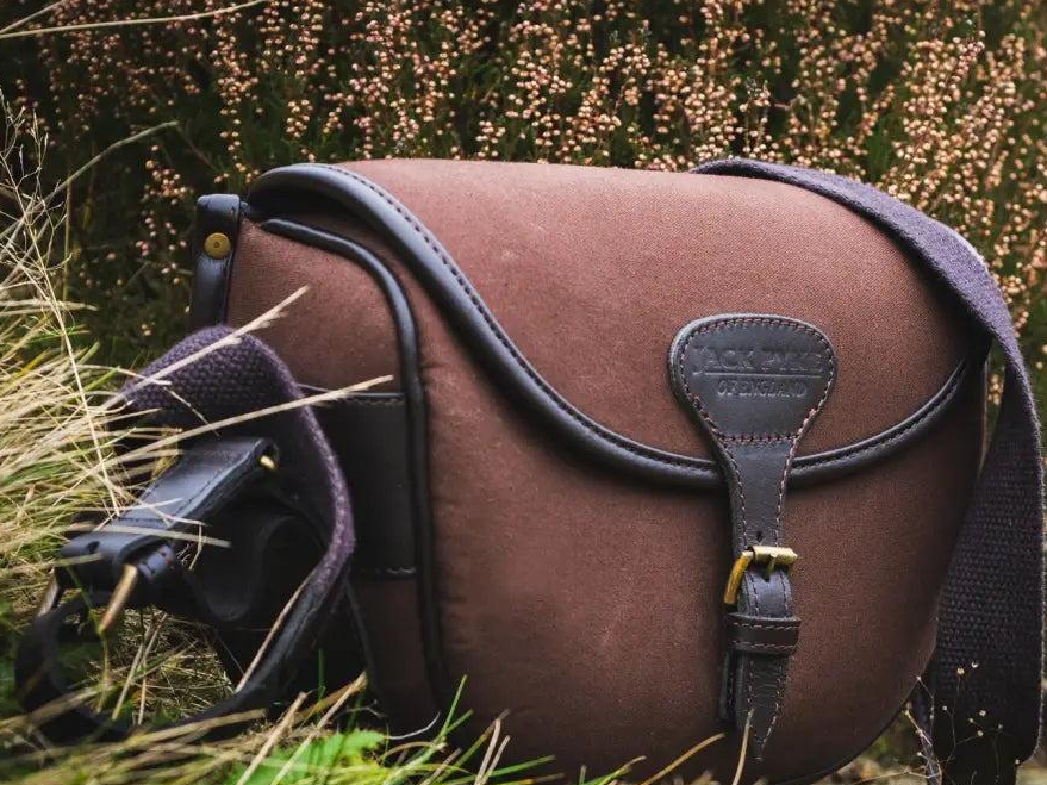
> Estimate the actual length of the brown canvas bag located at (598, 468). Give it in cm. Round it. Answer in a sentence.
The span of the brown canvas bag located at (598, 468) along its longest direction is 30 centimetres.
> Length of the straight line joining the brass buckle located at (111, 603) and the brown canvas bag located at (598, 468)? Give it in cm. Round it. Answer in a sentence.
The straight-line distance between the brass buckle located at (111, 603) and the brown canvas bag located at (598, 468) is 17 centimetres.
> Looking at the picture, what's the actual width of the dark leather edging located at (521, 368)? Give it in cm. Round it. Answer in a sentence.
The real-world width of the dark leather edging located at (521, 368) is close to 1 centimetre.
